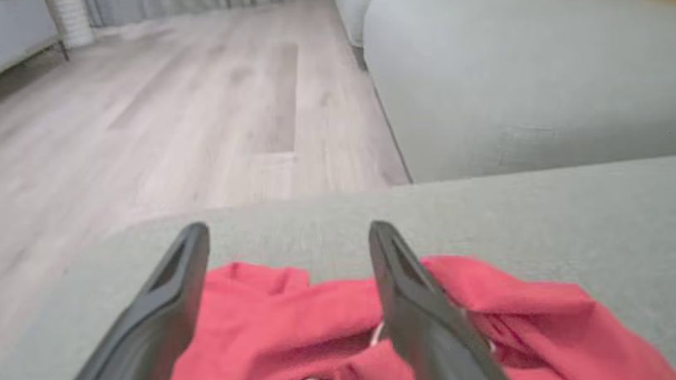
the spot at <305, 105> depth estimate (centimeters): 146
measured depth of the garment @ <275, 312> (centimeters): 18
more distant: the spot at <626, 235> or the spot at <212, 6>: spot at <212, 6>
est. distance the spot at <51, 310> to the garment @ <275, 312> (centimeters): 20
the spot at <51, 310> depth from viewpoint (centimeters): 27
